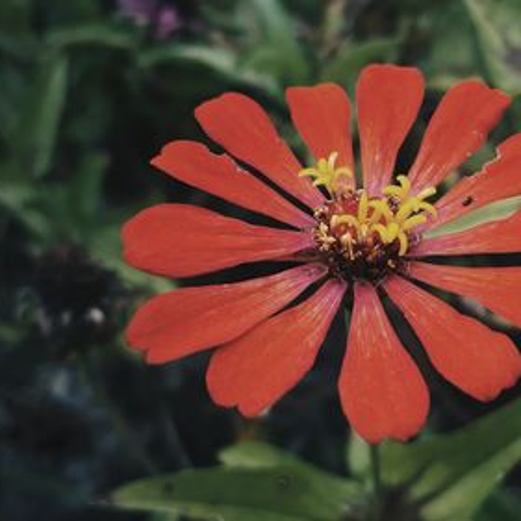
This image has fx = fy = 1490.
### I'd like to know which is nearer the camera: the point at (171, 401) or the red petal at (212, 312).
The red petal at (212, 312)

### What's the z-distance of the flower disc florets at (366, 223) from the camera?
20.7 cm

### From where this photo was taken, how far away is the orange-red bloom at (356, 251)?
20.5 cm

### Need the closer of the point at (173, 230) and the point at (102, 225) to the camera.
The point at (173, 230)

